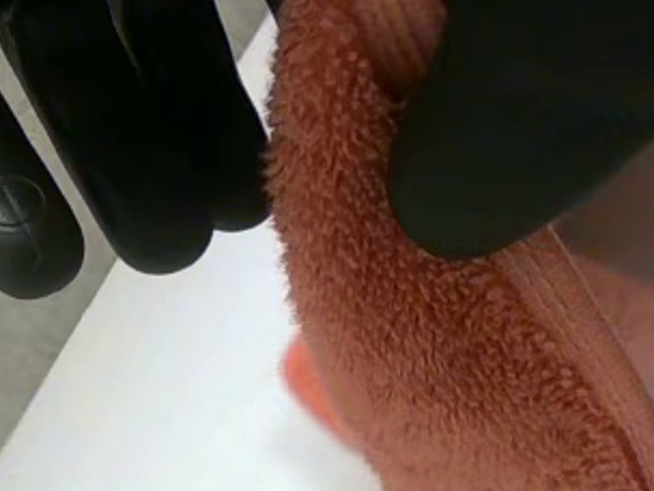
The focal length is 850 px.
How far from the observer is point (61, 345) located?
0.756 m

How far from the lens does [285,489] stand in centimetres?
41.0

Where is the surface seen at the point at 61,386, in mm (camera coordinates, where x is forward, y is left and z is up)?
(711, 230, -122)

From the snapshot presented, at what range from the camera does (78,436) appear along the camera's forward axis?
629 millimetres

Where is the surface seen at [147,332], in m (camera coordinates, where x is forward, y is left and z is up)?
(0.629, 0.136, -0.066)

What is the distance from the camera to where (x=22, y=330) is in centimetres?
73.8

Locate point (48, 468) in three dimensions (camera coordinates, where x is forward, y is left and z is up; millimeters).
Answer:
(641, 219, -175)

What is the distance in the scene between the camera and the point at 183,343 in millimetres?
571

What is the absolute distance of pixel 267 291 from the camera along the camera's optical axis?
524 millimetres

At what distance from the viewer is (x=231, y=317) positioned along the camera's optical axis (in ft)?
1.773

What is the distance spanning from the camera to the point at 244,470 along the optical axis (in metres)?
0.444

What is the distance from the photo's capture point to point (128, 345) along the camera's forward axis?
2.111 feet
